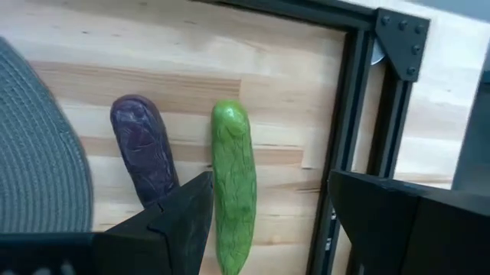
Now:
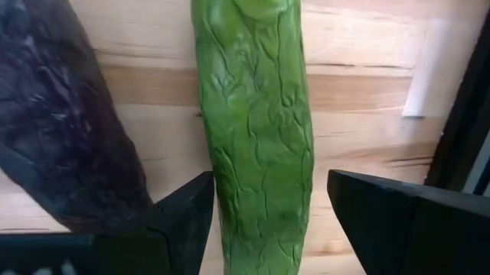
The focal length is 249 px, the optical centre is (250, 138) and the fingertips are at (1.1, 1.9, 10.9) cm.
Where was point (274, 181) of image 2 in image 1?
[241, 193]
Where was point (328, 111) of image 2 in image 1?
[267, 165]
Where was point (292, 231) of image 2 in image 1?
[248, 216]
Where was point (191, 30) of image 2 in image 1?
[206, 130]
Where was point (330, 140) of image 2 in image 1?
[269, 178]
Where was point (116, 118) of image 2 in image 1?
[174, 167]
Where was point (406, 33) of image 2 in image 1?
[298, 132]
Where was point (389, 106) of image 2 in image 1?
[294, 163]
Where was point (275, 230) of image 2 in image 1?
[241, 215]
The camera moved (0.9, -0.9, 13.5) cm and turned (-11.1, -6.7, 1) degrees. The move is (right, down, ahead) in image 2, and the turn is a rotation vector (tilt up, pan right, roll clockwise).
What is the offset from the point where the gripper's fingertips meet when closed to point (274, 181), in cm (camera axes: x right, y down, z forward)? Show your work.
Same point in image 1: (241, 193)
Lens distortion: small
Without the rotation = (241, 193) rotated by (11.1, 6.7, -1) degrees = (271, 144)
Disparity in y = 144 - 181 = -37 px
Pixels from centre = 144 - 138 = 6 px
Depth = (focal length × move down - pixels from centre × move ahead) / disparity = (249 × (-0.9) - 6 × 13.5) / (-37) = (-224.1 - 81) / (-37) = -305.1 / (-37) = 8.2 cm
Right of the camera = (x - centre x) × depth / focal length = (274 - 250) × 8.2 / 249 = 0.8 cm
Down from the camera = (y - centre y) × depth / focal length = (181 - 138) × 8.2 / 249 = 1.4 cm
From the fingertips = (right, down, depth) - fingertips = (0.8, 1.4, 8.2) - (1.1, 1.9, 10.9) = (-0.3, -0.5, -2.7) cm
If I closed now, would that point be between the fingertips? maybe
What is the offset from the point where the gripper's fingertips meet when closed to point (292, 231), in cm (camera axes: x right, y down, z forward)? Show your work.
Same point in image 1: (248, 216)
Lens distortion: small
Without the rotation = (248, 216) rotated by (11.1, 6.7, -1) degrees = (278, 165)
Disparity in y = 165 - 231 = -66 px
Pixels from centre = 165 - 138 = 27 px
Depth = (focal length × move down - pixels from centre × move ahead) / disparity = (249 × (-0.9) - 27 × 13.5) / (-66) = (-224.1 - 364.5) / (-66) = -588.6 / (-66) = 8.9 cm
Right of the camera = (x - centre x) × depth / focal length = (292 - 250) × 8.9 / 249 = 1.5 cm
Down from the camera = (y - centre y) × depth / focal length = (231 - 138) × 8.9 / 249 = 3.3 cm
From the fingertips = (right, down, depth) - fingertips = (1.5, 3.3, 8.9) - (1.1, 1.9, 10.9) = (0.4, 1.4, -2.0) cm
If I closed now, would that point be between the fingertips? yes
